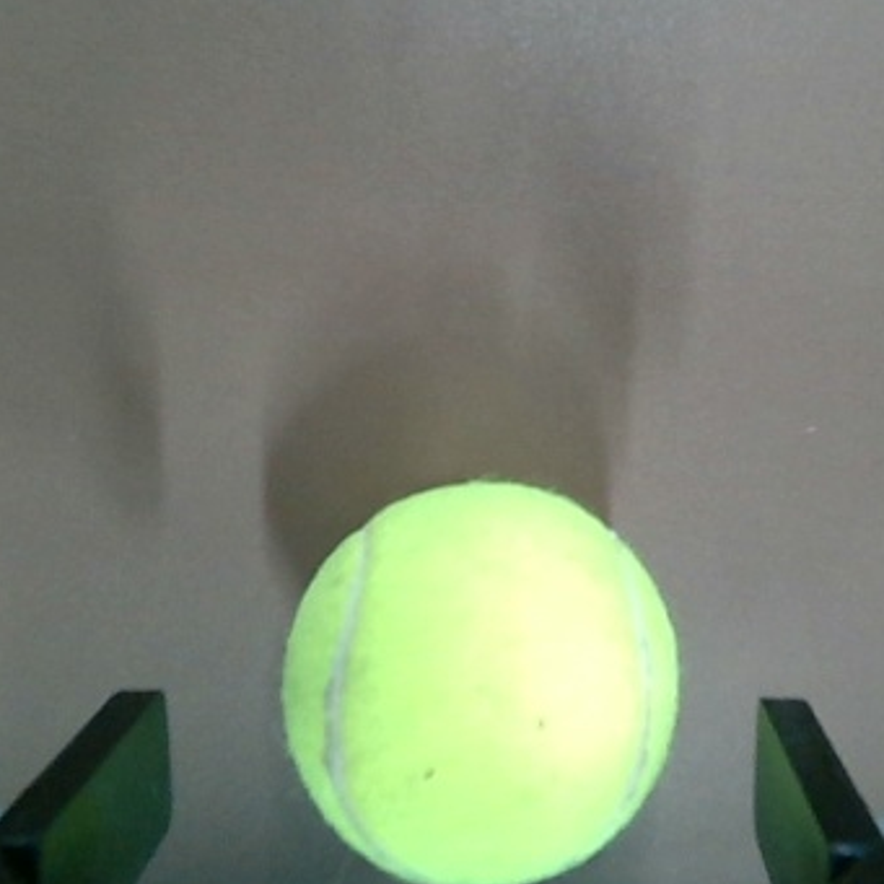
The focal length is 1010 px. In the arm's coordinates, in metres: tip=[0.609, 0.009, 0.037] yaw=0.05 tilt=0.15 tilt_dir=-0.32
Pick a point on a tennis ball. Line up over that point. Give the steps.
Tennis ball: pixel (483, 644)
Where the gripper would land: (471, 721)
Gap right in the image ≈ 0.000 m
Gap up in the image ≈ 0.023 m
Image right, in the arm's axes = (cos(yaw), sin(yaw)) = (cos(0.05), sin(0.05)) = (0.999, 0.050)
Image up, in the arm's axes = (-sin(yaw), cos(yaw)) = (-0.050, 0.999)
Move = gap right * image right + gap up * image up = 0.000 * (0.999, 0.050) + 0.023 * (-0.050, 0.999) = (-0.001, 0.023) m
Target = tip + move = (0.609, 0.009) + (-0.001, 0.023) = (0.608, 0.032) m
Length of the move = sqrt((-0.001)^2 + 0.023^2) = 0.023 m
Already lined up (within 0.02 m)? 0.023 >= 0.02, so no
